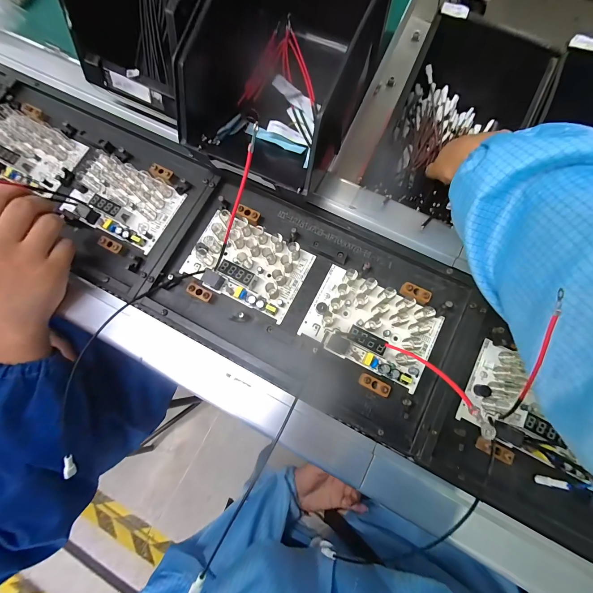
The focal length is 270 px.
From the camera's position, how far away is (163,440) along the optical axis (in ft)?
3.295

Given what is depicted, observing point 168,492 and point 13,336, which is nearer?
point 13,336

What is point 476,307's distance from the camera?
29.0cm

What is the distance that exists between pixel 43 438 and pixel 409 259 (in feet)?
1.471

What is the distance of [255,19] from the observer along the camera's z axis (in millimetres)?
348

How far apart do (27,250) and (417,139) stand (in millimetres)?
502

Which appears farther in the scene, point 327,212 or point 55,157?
point 55,157

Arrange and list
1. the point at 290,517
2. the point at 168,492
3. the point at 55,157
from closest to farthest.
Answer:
the point at 55,157, the point at 290,517, the point at 168,492

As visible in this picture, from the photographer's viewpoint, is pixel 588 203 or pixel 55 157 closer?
pixel 588 203

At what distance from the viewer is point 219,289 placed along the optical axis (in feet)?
1.037

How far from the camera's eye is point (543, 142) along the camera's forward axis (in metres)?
0.183

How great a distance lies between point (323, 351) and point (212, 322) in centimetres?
12.9

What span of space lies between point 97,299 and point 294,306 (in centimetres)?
23.1

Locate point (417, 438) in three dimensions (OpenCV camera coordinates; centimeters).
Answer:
(11.8, 13.9, 26.7)

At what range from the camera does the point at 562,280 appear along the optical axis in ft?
0.549

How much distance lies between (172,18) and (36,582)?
157.9 cm

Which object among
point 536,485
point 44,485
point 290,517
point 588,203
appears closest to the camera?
point 588,203

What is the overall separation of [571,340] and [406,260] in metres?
0.167

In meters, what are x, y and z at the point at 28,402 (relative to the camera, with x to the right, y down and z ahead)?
(-0.279, 0.111, 0.284)

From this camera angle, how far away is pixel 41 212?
279 mm

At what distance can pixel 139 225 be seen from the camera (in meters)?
0.334

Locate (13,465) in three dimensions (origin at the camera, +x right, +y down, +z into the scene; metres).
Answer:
(-0.291, 0.173, 0.280)

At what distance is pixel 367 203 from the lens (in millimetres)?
323
